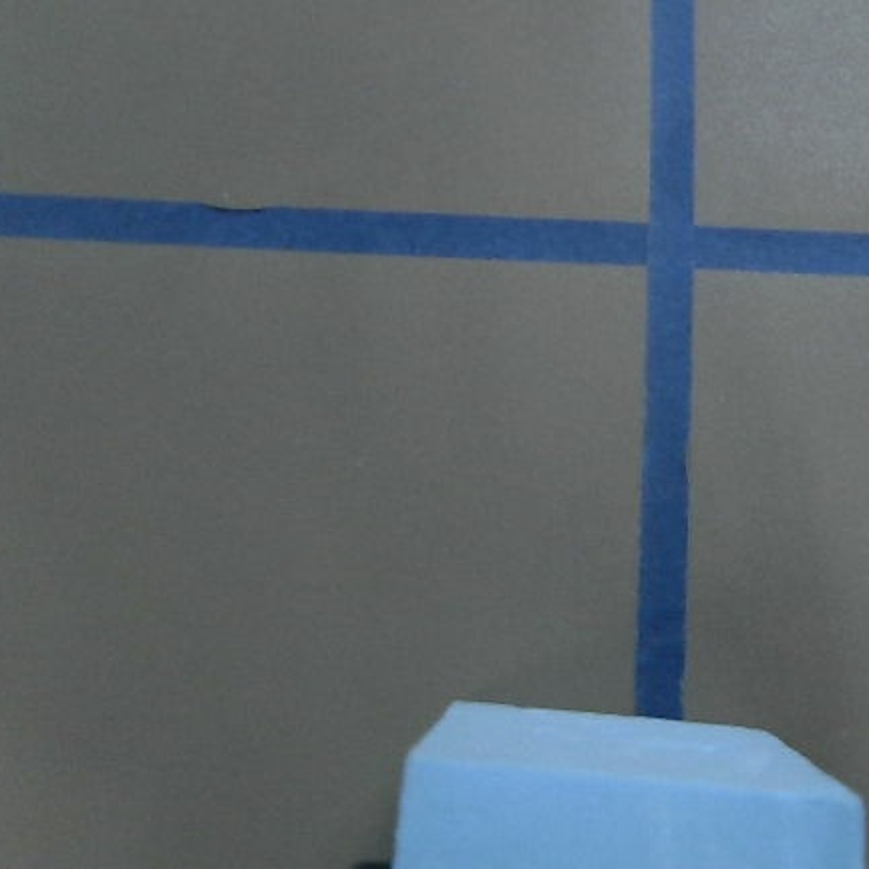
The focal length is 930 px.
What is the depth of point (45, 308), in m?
0.20
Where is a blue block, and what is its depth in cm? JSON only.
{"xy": [509, 787], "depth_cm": 12.8}
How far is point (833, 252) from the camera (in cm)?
20.8
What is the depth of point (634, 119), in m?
0.21
